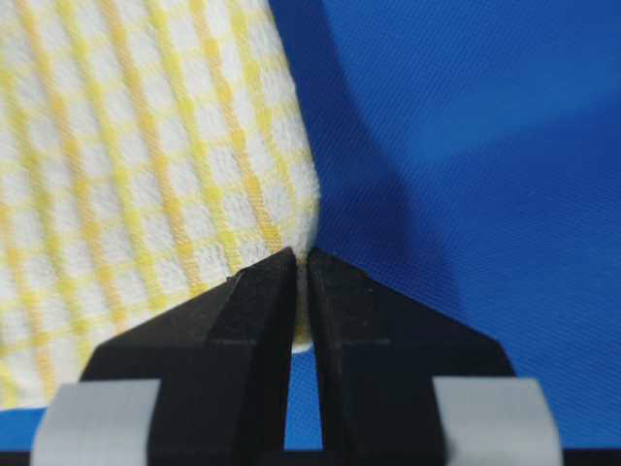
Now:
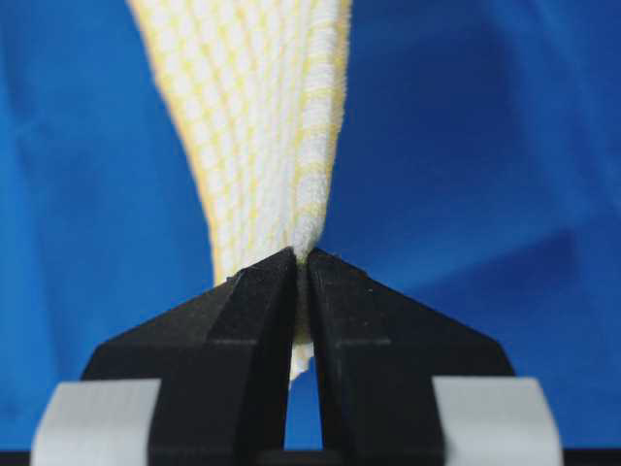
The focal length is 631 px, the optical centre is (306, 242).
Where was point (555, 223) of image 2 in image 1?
out of view
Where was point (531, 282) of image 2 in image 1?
out of view
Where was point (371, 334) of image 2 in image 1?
on the gripper
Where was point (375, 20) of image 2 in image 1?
out of view
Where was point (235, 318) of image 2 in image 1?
on the gripper
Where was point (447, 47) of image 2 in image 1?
out of view
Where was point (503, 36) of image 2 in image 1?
out of view
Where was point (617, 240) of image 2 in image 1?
out of view
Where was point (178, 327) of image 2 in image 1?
on the gripper
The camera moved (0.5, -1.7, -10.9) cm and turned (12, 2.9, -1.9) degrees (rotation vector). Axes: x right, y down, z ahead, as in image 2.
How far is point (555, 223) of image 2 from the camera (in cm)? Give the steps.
Same point in image 1: out of view, so can't triangulate
Depth ≈ 30.3 cm
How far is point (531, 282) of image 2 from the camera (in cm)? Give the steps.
Same point in image 1: out of view, so can't triangulate
Depth ≈ 29.7 cm
